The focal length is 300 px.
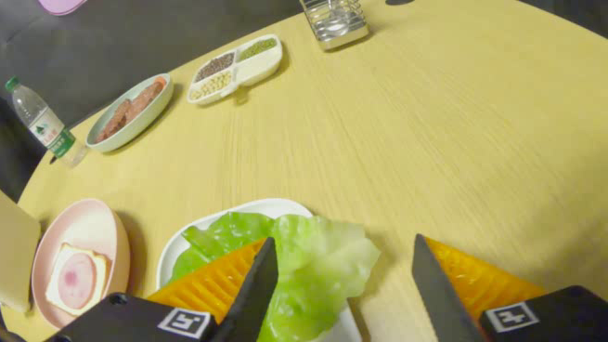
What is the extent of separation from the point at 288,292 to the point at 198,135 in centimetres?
27.7

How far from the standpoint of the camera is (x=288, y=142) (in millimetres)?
285

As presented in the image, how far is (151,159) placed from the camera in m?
0.377

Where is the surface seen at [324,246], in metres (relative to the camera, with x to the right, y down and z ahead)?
(0.011, 0.051, 0.172)

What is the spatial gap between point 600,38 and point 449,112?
9.43 inches

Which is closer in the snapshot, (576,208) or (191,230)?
(576,208)

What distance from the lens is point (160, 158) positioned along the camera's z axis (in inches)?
14.58

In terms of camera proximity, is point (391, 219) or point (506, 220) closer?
point (506, 220)

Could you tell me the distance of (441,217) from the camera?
16.7cm

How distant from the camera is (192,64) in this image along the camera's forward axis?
0.613 metres

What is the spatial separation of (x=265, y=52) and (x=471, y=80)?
0.318 meters

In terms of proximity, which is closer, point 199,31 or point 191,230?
point 191,230

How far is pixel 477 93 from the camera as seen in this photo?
223mm

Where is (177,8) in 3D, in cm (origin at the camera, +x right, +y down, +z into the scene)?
(-33.4, -43.7, 60.8)

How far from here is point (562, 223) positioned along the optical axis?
0.123m

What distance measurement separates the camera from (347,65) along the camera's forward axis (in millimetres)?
351

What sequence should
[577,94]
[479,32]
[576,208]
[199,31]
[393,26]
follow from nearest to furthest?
[576,208], [577,94], [479,32], [393,26], [199,31]

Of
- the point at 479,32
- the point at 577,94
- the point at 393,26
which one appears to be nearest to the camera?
the point at 577,94

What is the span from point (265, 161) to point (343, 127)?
0.079 metres

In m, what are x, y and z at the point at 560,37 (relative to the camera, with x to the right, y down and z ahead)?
(0.284, -0.160, 0.217)

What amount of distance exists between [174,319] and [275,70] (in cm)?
39.6

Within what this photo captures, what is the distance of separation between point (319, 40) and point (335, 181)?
267mm

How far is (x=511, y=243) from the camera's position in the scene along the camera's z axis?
13.4 cm
